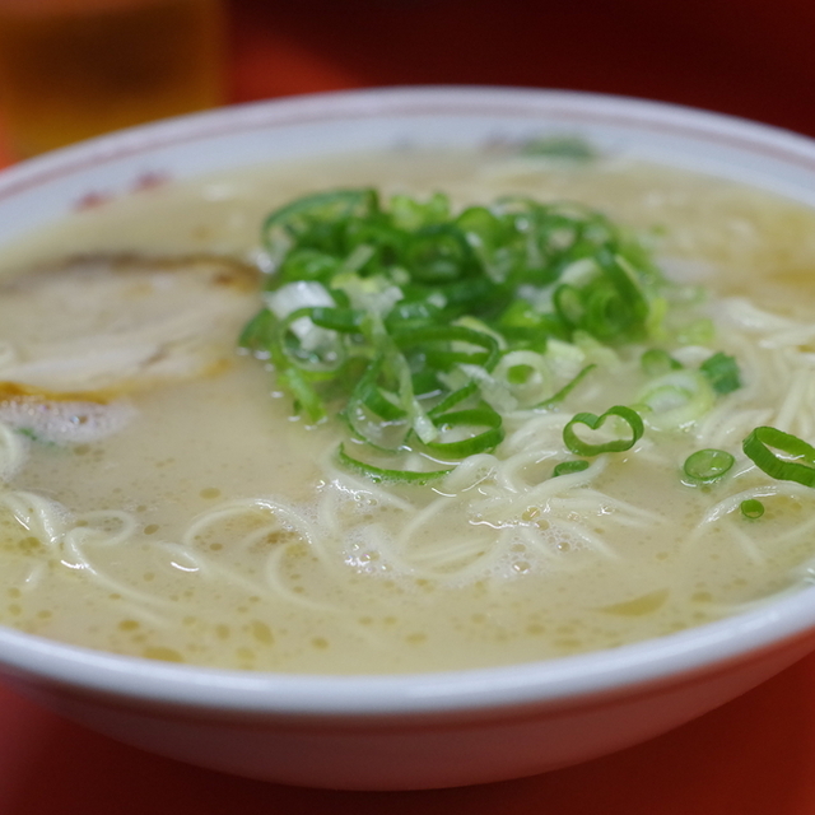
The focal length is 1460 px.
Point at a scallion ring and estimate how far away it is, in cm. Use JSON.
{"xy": [596, 425], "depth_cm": 24.9}
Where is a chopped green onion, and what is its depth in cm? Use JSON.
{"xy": [448, 316], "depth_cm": 28.4}
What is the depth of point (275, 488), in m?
0.252
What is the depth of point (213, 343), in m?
0.295
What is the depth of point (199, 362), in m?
0.288
